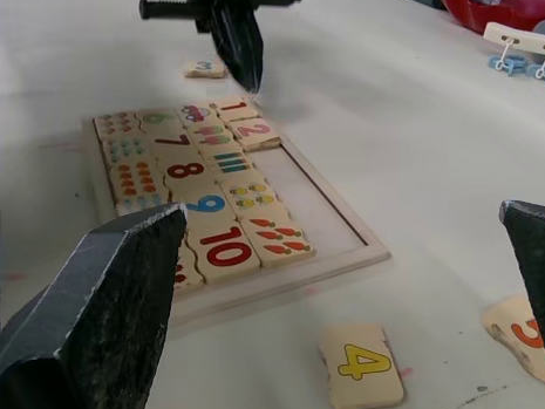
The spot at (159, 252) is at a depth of 0.088 m.
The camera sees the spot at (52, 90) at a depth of 0.371 m.
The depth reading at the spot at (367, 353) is 0.182 m.
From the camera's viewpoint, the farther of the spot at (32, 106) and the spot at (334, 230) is the spot at (32, 106).
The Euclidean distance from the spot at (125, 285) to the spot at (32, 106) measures 0.328 m.
